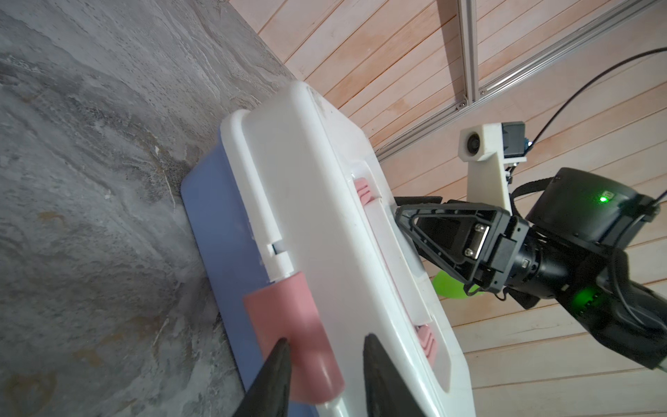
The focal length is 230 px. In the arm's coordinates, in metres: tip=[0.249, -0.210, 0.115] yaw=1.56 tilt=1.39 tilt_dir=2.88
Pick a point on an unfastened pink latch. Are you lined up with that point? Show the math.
Unfastened pink latch: pixel (296, 325)
Going straight down, the gripper lands at: (179, 391)
Offset right in the image ≈ 0.004 m
Offset up in the image ≈ 0.015 m
Image right, in the arm's axes = (cos(yaw), sin(yaw)) = (cos(1.56), sin(1.56)) = (0.011, 1.000)
Image up, in the arm's axes = (-sin(yaw), cos(yaw)) = (-1.000, 0.011)
Move = offset right * image right + offset up * image up = 0.004 * (0.011, 1.000) + 0.015 * (-1.000, 0.011) = (-0.015, 0.004) m
New position = tip + move = (0.249, -0.210) + (-0.015, 0.004) = (0.234, -0.206) m
Distance to move = sqrt((-0.015)^2 + 0.004^2) = 0.016 m
Lined up (within 0.02 m)? 0.016 < 0.02, so yes
